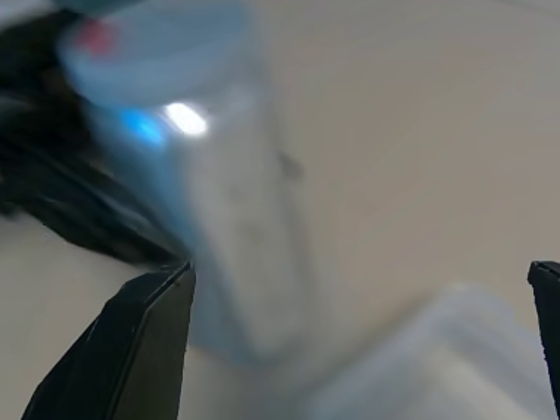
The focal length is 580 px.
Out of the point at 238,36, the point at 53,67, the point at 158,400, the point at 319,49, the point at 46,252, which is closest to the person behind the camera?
the point at 158,400

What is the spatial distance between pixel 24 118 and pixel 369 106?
13.31 inches

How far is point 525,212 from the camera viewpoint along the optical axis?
1.224 feet

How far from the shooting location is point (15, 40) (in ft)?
0.744

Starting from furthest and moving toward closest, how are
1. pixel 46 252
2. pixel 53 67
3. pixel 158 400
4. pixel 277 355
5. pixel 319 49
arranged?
pixel 319 49 → pixel 46 252 → pixel 277 355 → pixel 53 67 → pixel 158 400

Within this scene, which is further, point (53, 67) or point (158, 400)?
point (53, 67)

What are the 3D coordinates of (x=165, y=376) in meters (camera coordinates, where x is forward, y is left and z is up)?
(0.103, 0.020, -0.030)

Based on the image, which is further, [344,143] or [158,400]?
[344,143]

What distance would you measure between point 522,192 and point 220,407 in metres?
0.245

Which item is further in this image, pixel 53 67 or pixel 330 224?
pixel 330 224

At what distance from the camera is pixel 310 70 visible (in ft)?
1.894

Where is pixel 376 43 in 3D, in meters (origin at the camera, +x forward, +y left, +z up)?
(0.596, -0.099, 0.169)

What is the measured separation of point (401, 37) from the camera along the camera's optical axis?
0.598 m

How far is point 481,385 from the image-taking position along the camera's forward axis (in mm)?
285

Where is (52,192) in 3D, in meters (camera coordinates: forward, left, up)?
(0.208, 0.079, 0.006)

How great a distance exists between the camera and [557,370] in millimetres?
105

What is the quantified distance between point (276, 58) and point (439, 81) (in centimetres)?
17.8

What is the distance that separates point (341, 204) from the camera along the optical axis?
0.413m

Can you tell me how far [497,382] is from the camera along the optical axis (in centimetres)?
28.3

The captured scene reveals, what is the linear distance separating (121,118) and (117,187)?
0.116 feet

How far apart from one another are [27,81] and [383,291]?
0.724ft

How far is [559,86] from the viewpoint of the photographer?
47.9 centimetres

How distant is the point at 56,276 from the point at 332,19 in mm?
419
